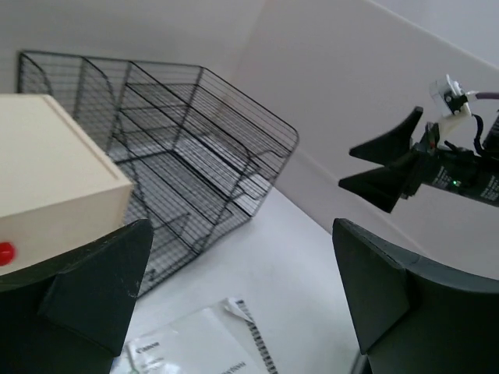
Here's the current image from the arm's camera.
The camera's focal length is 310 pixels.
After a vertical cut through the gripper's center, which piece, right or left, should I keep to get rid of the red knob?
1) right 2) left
1
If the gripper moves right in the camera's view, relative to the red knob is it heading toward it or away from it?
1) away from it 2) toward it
1
